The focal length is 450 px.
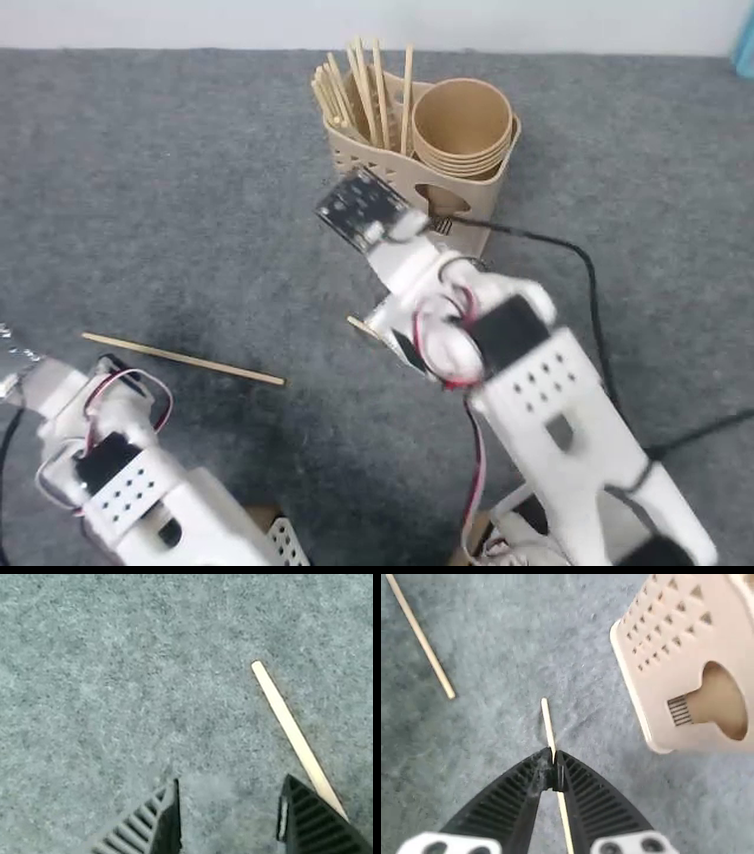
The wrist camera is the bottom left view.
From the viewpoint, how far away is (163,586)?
19.5cm

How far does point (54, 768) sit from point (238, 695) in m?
0.074

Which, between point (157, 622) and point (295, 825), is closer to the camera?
point (295, 825)

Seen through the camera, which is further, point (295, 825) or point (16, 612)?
point (16, 612)

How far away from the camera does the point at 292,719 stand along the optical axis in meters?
0.173

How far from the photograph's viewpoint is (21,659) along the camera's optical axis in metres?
0.182

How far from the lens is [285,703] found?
176 millimetres

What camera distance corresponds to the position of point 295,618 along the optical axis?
19.1 centimetres

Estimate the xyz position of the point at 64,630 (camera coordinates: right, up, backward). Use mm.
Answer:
(-48, 33, -187)

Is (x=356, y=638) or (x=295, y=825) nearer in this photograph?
(x=295, y=825)

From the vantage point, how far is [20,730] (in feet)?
0.563

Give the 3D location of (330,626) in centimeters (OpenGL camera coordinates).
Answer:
(6.2, 3.7, -19.0)

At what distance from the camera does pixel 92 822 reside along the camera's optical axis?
0.159 meters

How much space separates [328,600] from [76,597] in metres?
0.107

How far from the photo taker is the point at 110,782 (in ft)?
0.540

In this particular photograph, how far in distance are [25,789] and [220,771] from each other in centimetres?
6.9

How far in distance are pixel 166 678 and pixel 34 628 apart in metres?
0.056

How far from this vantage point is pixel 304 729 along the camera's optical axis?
0.565 feet

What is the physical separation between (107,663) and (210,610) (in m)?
0.049

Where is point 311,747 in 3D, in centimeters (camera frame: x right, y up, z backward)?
(4.8, -1.3, -16.9)

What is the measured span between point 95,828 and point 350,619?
0.443 feet
